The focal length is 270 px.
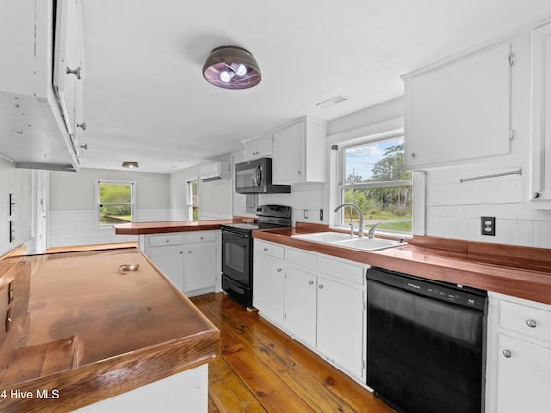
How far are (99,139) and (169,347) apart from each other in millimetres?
4392

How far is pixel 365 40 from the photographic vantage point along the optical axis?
1.53m

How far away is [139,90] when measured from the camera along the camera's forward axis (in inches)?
89.5

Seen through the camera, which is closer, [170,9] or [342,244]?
[170,9]

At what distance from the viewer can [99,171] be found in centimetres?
758

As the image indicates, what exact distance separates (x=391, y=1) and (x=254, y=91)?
4.13 feet

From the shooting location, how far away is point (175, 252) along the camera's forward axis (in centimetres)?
348

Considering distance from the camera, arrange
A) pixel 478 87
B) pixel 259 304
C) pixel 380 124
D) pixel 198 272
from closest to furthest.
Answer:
pixel 478 87 → pixel 380 124 → pixel 259 304 → pixel 198 272

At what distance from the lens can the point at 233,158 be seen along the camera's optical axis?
4908mm

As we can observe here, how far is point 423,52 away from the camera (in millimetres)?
1639

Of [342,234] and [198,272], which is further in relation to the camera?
[198,272]

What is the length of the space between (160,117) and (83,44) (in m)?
1.47

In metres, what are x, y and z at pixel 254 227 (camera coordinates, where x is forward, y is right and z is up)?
(3.42, -0.27, -0.27)

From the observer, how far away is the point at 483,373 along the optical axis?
1245mm

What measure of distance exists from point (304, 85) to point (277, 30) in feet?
2.31

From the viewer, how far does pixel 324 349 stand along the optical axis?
2107 mm

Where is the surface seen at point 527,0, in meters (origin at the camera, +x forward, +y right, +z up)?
(1.23, 1.17, 0.95)

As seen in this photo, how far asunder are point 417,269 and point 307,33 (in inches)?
56.7

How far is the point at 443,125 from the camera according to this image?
1691mm

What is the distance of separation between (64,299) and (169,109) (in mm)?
2276

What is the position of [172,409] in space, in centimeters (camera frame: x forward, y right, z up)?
(60, -22, -45)

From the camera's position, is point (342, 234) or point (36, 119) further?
point (342, 234)

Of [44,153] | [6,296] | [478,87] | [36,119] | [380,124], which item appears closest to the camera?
[36,119]
